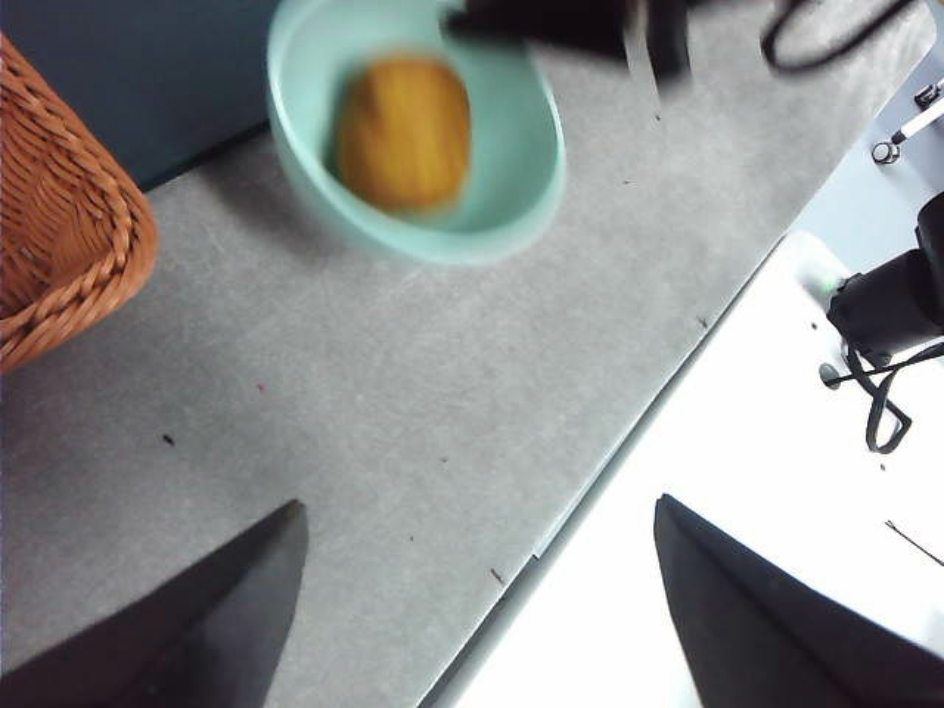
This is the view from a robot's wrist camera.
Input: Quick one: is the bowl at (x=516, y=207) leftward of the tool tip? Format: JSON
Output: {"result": false}
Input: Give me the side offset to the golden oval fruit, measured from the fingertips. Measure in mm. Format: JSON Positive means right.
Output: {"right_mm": -36}
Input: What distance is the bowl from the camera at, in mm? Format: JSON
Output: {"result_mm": 317}
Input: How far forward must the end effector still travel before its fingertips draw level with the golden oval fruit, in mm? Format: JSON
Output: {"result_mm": 208}
